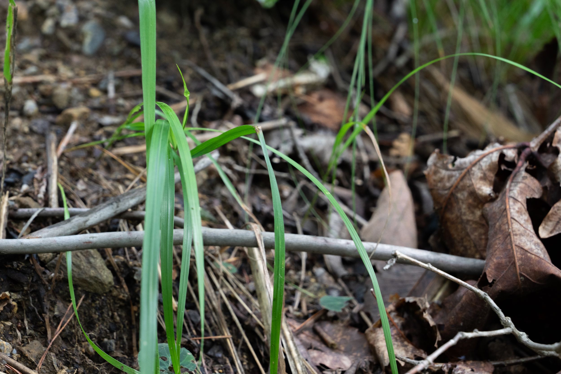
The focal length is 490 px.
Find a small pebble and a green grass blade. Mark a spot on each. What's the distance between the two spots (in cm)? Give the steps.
Small pebble: pixel (92, 37), depth ≈ 49.4 cm
Green grass blade: pixel (192, 205), depth ≈ 21.6 cm
Difference in the image plane ≈ 21.9 cm
Depth difference = 49.4 - 21.6 = 27.8 cm
Straight-line distance = sqrt(difference in the image plane^2 + depth difference^2) = sqrt(21.9^2 + 27.8^2) = 35.4 cm
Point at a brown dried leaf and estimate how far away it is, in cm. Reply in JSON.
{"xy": [465, 196], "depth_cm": 34.4}
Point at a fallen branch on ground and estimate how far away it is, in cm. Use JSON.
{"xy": [104, 210], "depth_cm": 29.5}
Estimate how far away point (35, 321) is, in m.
0.274
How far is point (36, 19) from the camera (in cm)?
48.4
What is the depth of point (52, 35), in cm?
48.4
